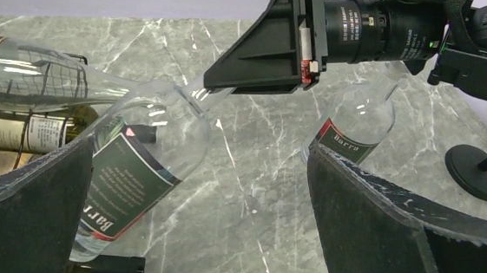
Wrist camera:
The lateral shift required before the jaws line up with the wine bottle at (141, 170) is 5.3 cm to the left.
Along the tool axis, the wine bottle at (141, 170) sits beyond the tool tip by 6.4 cm.
